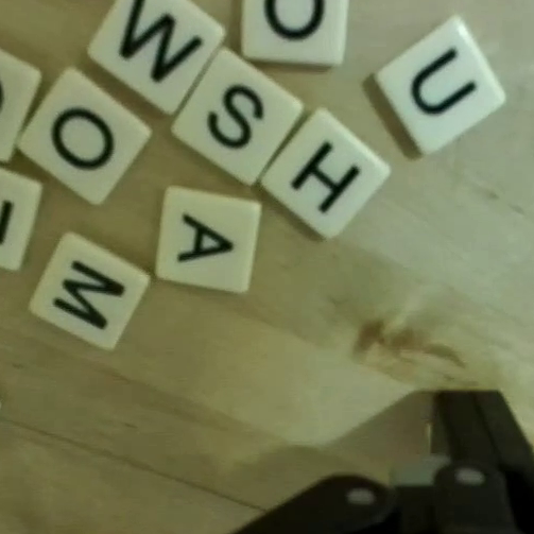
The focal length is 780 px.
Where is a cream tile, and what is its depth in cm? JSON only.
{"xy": [240, 113], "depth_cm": 14.6}
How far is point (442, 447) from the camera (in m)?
0.152
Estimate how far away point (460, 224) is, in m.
0.160
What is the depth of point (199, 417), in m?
0.173
